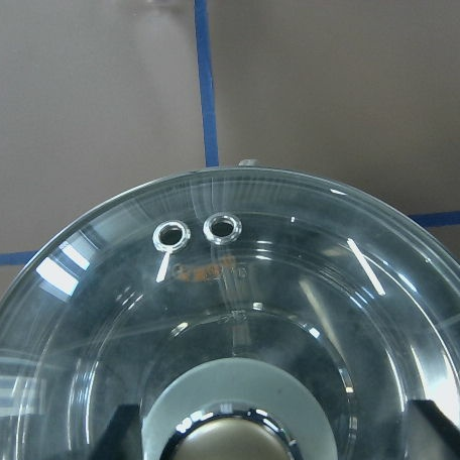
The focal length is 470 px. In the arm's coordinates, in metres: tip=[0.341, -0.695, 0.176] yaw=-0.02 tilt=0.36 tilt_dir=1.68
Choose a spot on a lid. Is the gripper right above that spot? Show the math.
Lid: pixel (230, 302)
Going straight down, the gripper lands at: (271, 414)
Error right in the image ≈ -0.020 m
Error up in the image ≈ 0.052 m
Image right, in the arm's axes = (cos(yaw), sin(yaw)) = (cos(-0.02), sin(-0.02)) = (1.000, -0.020)
Image up, in the arm's axes = (-sin(yaw), cos(yaw)) = (0.020, 1.000)
Move = error right × image right + error up × image up = -0.020 × (1.000, -0.020) + 0.052 × (0.020, 1.000) = (-0.019, 0.052) m
Target = tip + move = (0.341, -0.695) + (-0.019, 0.052) = (0.322, -0.643) m
Distance to move = √((-0.019)² + 0.052²) = 0.055 m
Lined up (within 0.02 m)? 0.055 ≥ 0.02, so no
